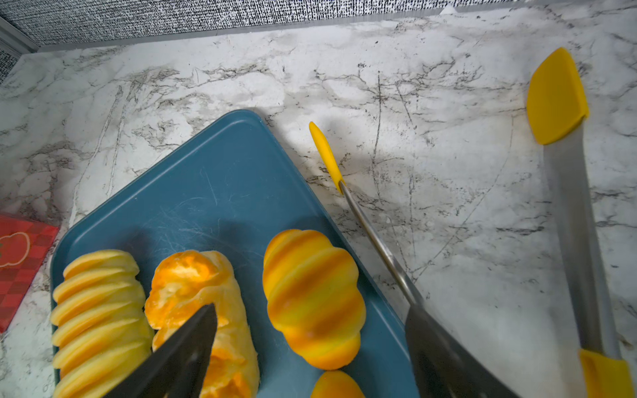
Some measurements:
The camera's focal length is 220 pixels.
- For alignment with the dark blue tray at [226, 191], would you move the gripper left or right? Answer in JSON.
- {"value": "left"}
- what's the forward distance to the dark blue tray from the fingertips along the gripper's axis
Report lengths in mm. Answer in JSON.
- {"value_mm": 141}
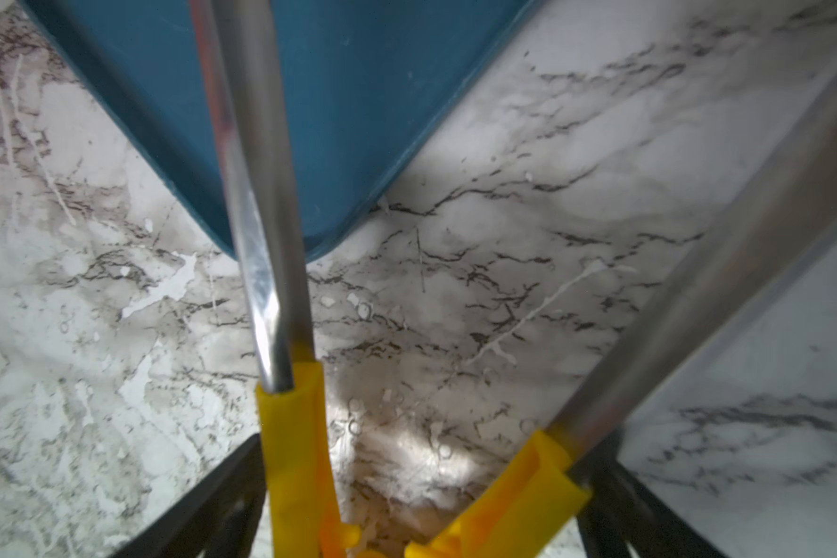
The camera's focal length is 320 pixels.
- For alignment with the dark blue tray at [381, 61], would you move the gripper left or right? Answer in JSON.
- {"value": "left"}
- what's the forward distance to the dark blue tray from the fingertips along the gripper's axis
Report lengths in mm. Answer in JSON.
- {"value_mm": 50}
